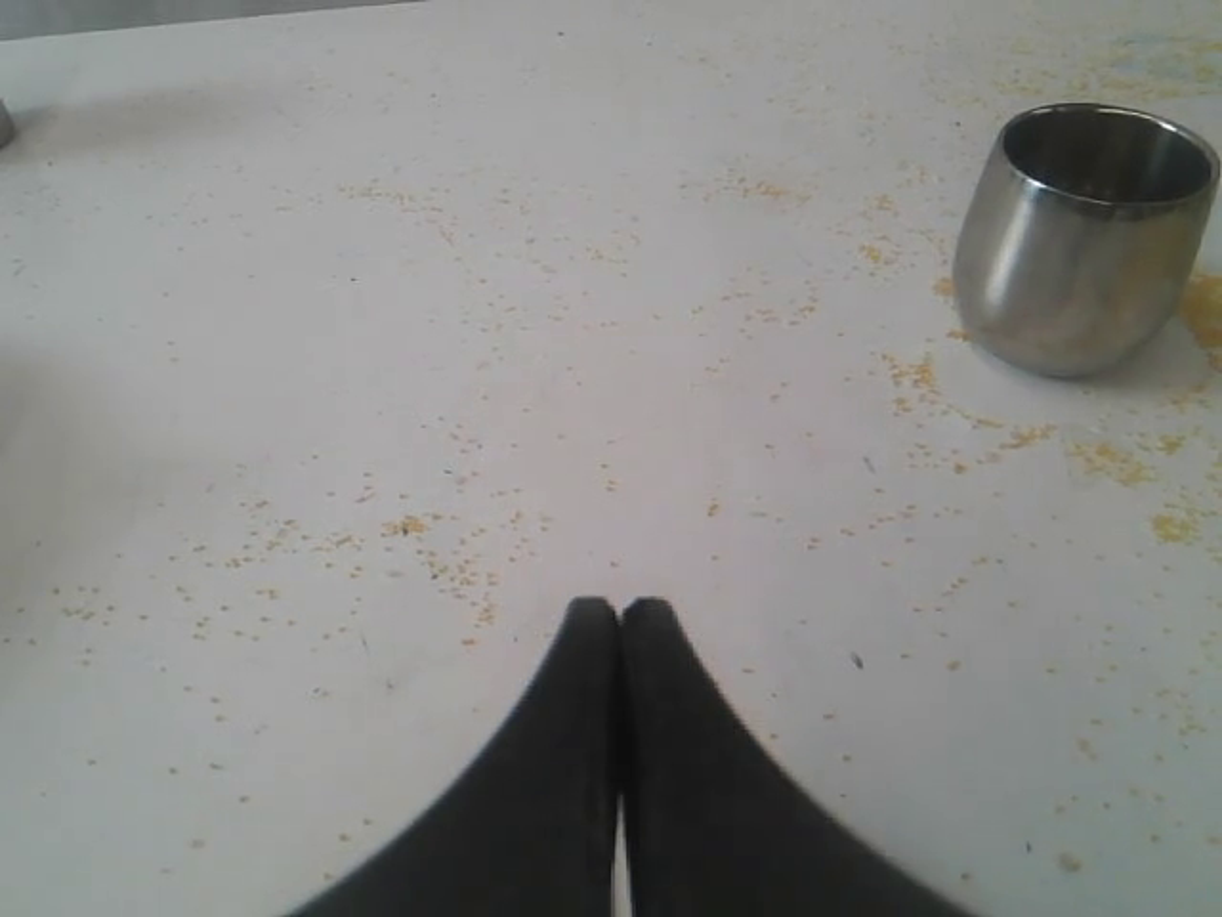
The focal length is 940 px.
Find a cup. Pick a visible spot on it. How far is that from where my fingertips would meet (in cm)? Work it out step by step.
Where the fingertips would meet: pixel (621, 667), depth ≈ 12.0 cm
Cup: pixel (1089, 214), depth ≈ 29.1 cm
Ahead = object depth − fingertip depth = 29.1 − 12.0 = 17.1 cm
Right of the fingertips ≈ 14.6 cm
Down from the fingertips ≈ -9.4 cm
Distance = √(ahead² + right² + down²) = √(17.1² + 14.6² + (-9.4)²) = 24.4 cm
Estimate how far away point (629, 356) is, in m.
0.364
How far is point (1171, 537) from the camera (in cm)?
28.8
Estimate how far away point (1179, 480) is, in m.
0.305
